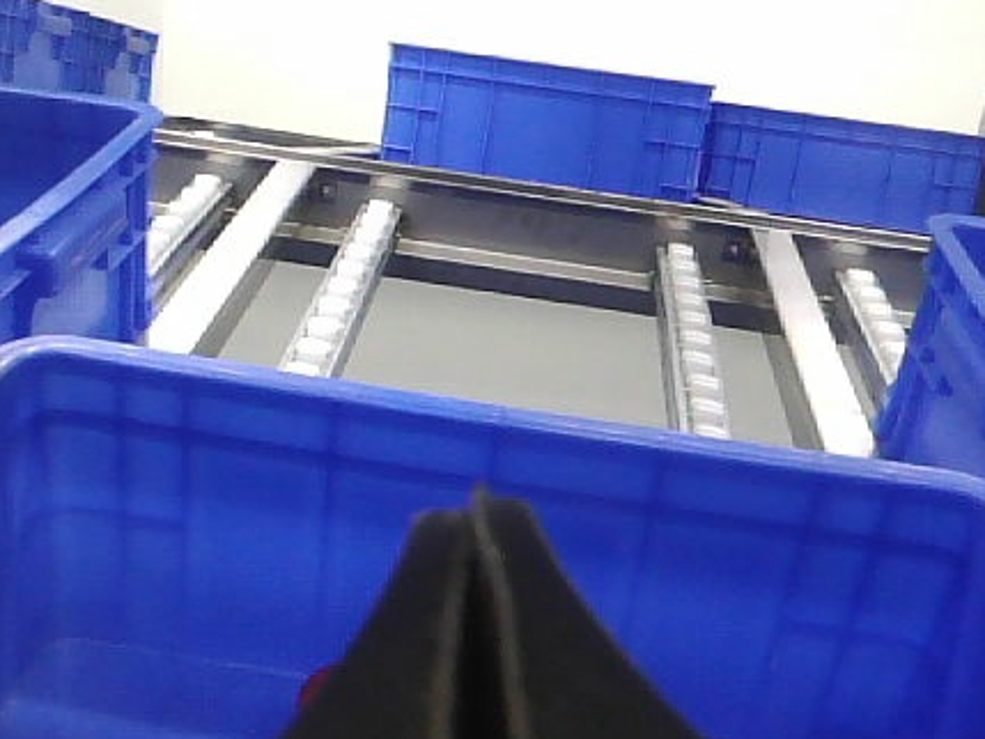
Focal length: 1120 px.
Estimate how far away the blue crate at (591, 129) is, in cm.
137.6
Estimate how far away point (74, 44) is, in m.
1.678
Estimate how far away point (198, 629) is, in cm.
52.0
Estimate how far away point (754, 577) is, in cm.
47.5
